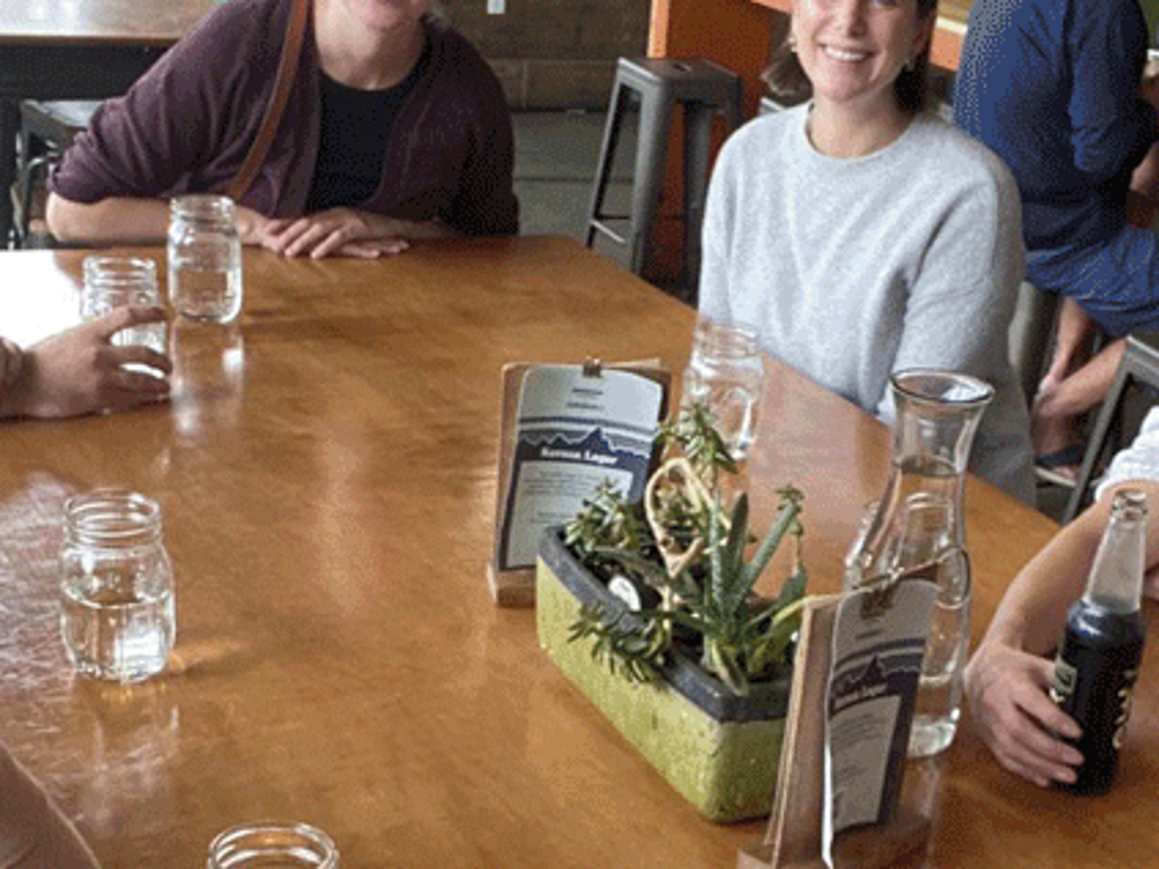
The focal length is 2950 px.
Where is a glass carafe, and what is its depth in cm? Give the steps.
Location: (927, 533)
Endpoints: (927, 371), (927, 752)
Apparent size = 752 − 371 = 381 px
Actual size ≈ 25.1 cm
Depth = focal length × actual size ÷ apparent size = 2950 × 25.1 ÷ 381 = 194.3 cm
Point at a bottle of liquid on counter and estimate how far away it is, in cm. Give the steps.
Location: (1105, 642)
Endpoints: (1086, 790), (1127, 489)
Apparent size = √((1127 − 1086)² + (790 − 489)²) = 304 px
Actual size ≈ 19.6 cm
Depth = focal length × actual size ÷ apparent size = 2950 × 19.6 ÷ 304 = 190.2 cm
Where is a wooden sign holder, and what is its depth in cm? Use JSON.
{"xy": [806, 788], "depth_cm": 177.7}
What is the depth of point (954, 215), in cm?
286.2
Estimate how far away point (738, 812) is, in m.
1.859
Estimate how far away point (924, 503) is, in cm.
194.4
